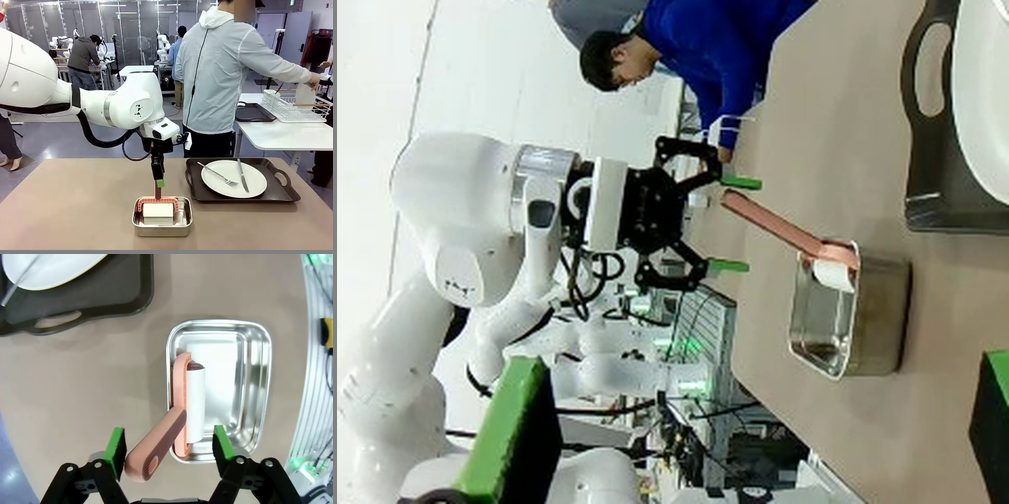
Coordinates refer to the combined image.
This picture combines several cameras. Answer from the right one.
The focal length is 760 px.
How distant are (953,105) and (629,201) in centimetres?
28.3

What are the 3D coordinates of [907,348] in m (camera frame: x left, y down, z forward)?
(-0.203, 0.087, 0.642)

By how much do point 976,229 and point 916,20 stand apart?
0.948ft

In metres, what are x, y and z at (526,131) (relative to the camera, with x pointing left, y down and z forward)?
(0.872, -0.697, 4.393)

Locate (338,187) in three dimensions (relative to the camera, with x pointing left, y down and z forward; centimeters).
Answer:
(200.9, -34.1, 424.5)

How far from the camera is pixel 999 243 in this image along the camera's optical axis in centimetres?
51.8

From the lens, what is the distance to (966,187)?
561 millimetres

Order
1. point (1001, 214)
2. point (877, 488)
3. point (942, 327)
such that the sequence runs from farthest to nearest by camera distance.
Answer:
point (877, 488) → point (942, 327) → point (1001, 214)

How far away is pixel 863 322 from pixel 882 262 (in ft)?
0.18

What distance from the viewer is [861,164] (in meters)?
0.82

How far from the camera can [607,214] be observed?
2.036ft

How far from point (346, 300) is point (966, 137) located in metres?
4.42

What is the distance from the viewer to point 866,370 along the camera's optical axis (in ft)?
2.11

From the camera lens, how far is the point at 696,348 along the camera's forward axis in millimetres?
2633

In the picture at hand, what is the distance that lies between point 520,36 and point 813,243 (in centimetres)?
395.3

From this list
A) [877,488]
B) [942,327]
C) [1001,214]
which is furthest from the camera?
[877,488]

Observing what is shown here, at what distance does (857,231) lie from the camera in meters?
0.81

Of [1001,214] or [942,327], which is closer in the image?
[1001,214]

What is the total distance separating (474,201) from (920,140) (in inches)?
15.84

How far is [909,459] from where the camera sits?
60.9 cm

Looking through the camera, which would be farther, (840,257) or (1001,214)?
(840,257)

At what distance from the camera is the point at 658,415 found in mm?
2396
